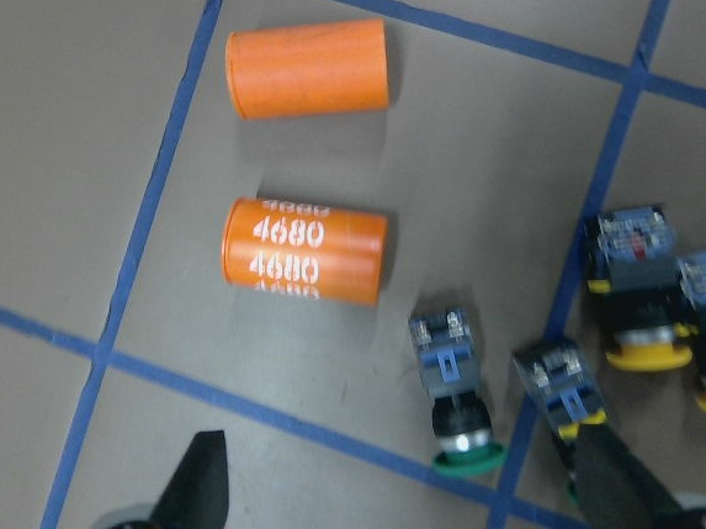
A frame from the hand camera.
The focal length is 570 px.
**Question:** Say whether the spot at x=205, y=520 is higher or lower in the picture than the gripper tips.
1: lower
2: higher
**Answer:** 1

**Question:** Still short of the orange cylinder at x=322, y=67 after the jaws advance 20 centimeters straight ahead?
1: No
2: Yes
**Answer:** 1

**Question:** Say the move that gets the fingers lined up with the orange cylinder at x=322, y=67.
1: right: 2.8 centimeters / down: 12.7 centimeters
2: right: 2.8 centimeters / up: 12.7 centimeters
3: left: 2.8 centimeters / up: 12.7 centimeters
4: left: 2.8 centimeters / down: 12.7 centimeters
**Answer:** 3

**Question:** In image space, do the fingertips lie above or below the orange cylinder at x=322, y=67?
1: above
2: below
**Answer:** 2

